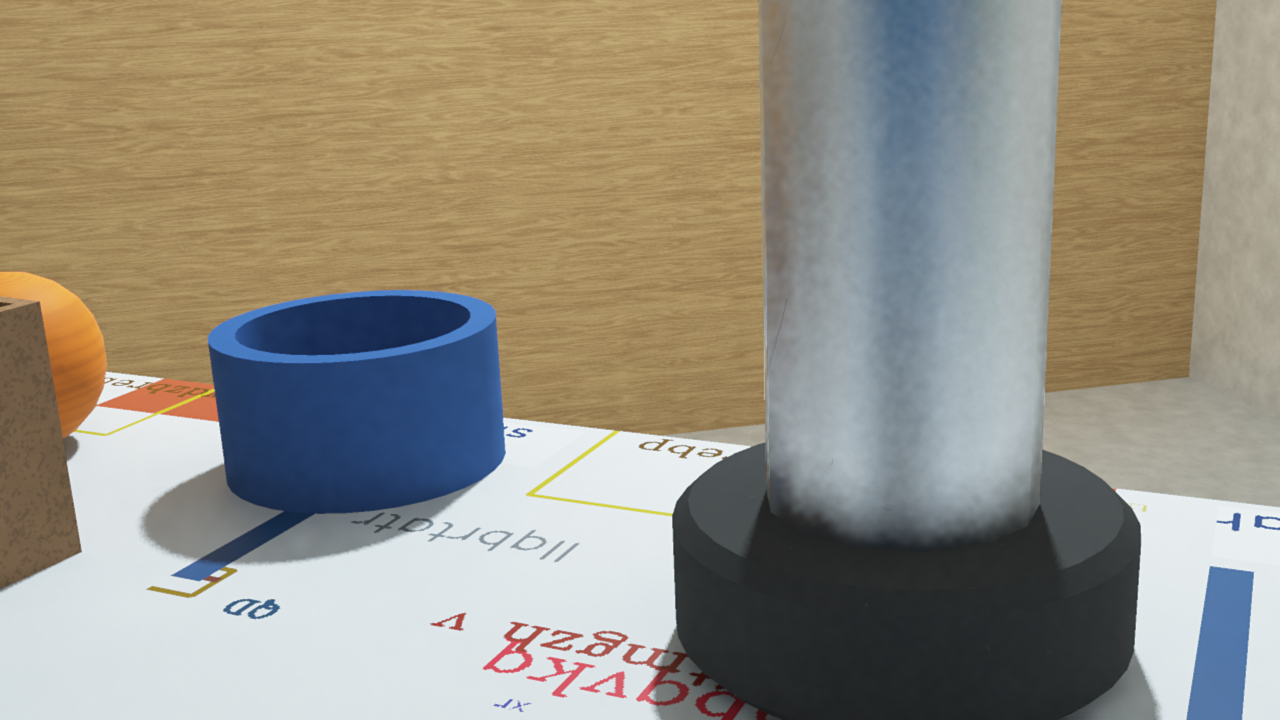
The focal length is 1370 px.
[INFO] the point at [380, 345] vs the point at [862, 135] farther: The point at [380, 345].
[INFO] depth to the point at [225, 308]: 302.2 centimetres.
[INFO] camera depth of the point at [711, 700]: 30.3 centimetres.
[INFO] viewer distance to the point at [896, 155]: 26.9 centimetres.
[INFO] the point at [754, 205] depth from viewpoint: 321.8 centimetres.
[INFO] estimated depth of the point at [269, 342]: 46.9 centimetres.
[INFO] Euclidean distance the point at [269, 342] to the point at [380, 345]: 4.0 centimetres.
